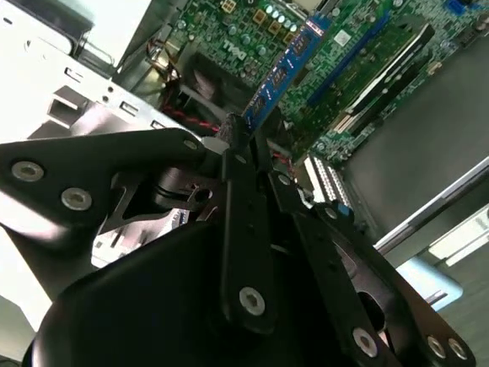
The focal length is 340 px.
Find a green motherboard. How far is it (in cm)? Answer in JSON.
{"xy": [244, 3], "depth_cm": 31.6}
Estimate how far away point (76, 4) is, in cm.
19.3
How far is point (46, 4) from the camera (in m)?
0.192
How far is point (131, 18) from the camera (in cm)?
19.6
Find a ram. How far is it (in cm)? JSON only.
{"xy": [287, 67], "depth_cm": 14.7}
